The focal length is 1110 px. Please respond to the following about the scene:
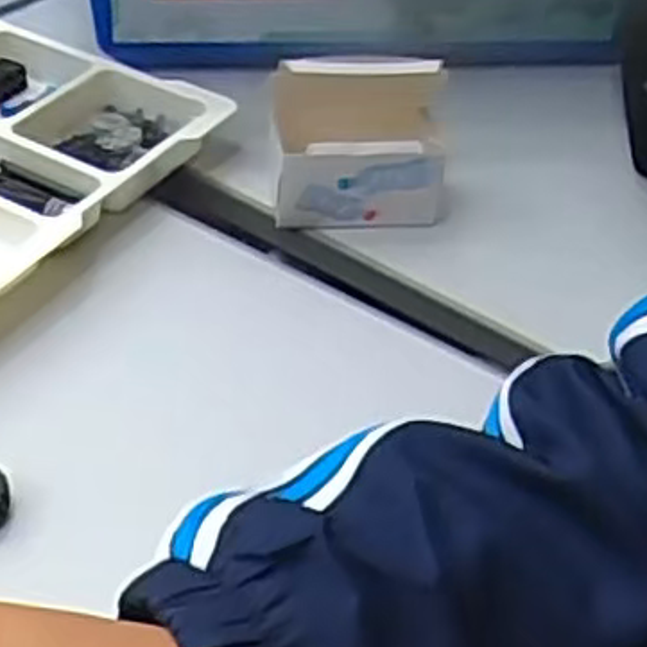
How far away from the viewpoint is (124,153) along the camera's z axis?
0.611m

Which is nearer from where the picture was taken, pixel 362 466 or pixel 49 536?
pixel 362 466

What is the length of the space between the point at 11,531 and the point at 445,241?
27.6 cm

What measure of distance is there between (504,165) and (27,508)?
1.122ft

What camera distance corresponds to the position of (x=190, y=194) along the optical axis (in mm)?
623

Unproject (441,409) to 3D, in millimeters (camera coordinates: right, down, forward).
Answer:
(55, 40, 521)

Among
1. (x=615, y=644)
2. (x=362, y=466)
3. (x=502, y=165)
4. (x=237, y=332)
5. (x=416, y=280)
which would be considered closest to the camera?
(x=615, y=644)

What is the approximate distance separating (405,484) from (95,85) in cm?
36.4

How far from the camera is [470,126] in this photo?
0.686m

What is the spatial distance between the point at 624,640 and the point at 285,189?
0.302 metres

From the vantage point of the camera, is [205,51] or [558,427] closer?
[558,427]

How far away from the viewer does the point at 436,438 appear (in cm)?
41.1

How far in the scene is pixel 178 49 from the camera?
702 millimetres

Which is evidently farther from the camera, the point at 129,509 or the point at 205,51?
the point at 205,51

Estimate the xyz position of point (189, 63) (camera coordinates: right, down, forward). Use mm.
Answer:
(-87, -168, 710)

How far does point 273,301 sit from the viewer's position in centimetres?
54.3

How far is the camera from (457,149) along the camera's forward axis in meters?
0.659

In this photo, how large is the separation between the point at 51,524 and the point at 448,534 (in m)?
0.169

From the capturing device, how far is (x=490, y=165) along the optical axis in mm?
649

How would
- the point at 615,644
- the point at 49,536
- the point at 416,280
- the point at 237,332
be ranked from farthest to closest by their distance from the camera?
the point at 416,280 → the point at 237,332 → the point at 49,536 → the point at 615,644

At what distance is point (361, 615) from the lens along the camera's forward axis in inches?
13.26

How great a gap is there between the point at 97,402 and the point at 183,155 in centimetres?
18.9

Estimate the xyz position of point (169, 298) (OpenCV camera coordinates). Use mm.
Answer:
(-72, -12, 521)
